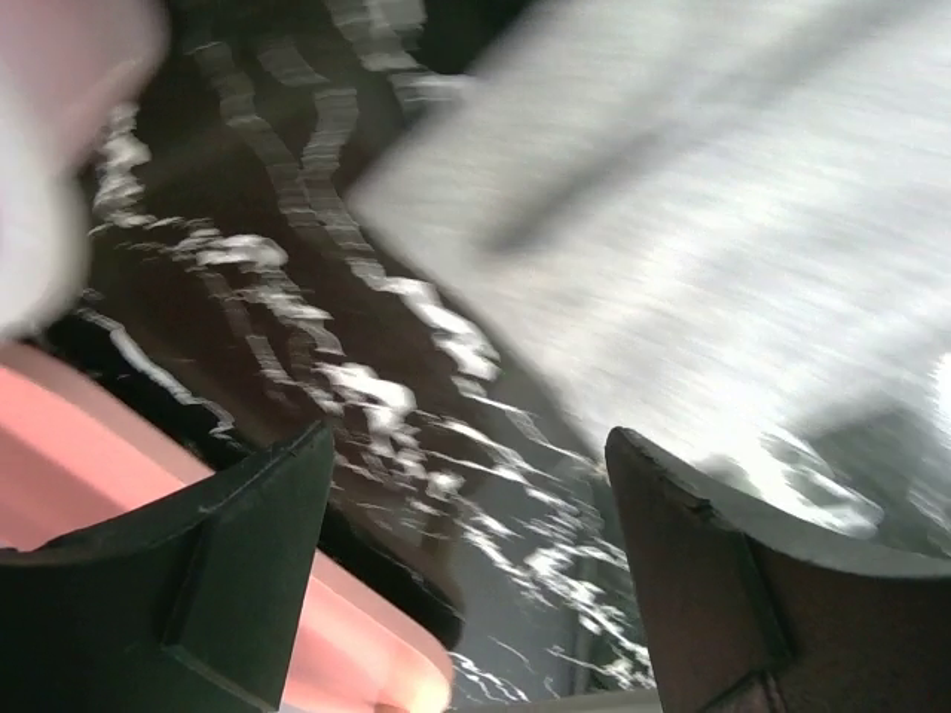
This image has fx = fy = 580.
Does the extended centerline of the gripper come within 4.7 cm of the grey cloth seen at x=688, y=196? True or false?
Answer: false
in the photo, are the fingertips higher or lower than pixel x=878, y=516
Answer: higher
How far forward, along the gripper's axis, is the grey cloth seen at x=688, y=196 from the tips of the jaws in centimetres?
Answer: 7.6 cm
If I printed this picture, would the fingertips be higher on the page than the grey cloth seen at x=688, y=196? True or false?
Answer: false
